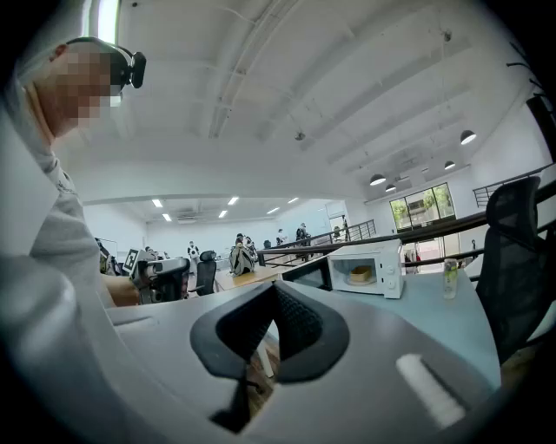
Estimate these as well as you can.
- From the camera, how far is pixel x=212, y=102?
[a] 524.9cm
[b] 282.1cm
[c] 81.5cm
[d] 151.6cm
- d
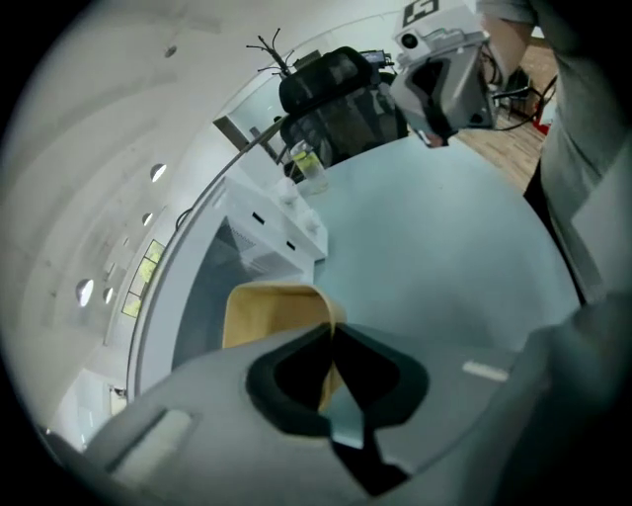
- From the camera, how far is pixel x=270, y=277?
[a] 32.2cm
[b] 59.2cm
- a
